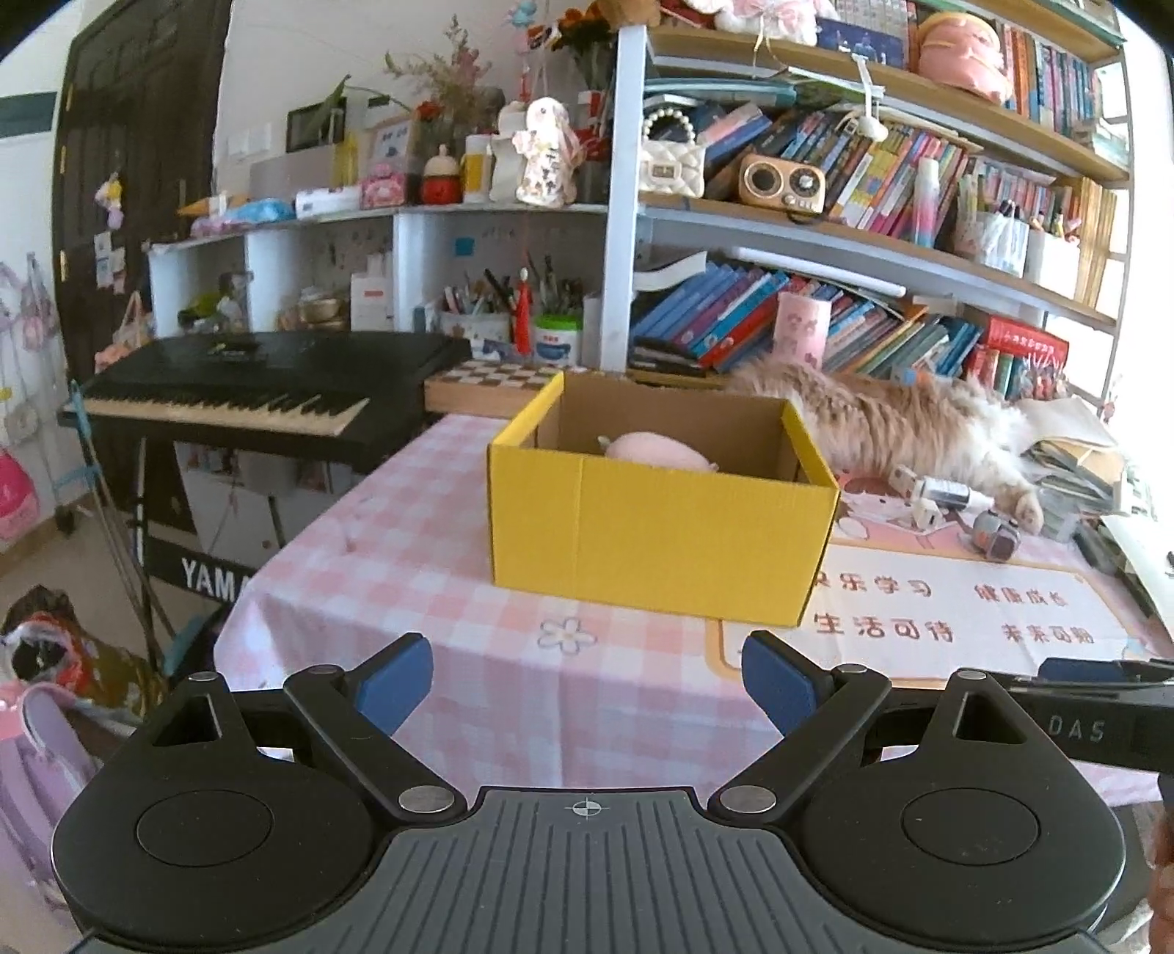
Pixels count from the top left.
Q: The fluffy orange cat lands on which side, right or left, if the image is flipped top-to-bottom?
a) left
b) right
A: b)
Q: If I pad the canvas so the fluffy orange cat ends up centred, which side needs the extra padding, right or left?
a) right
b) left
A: a)
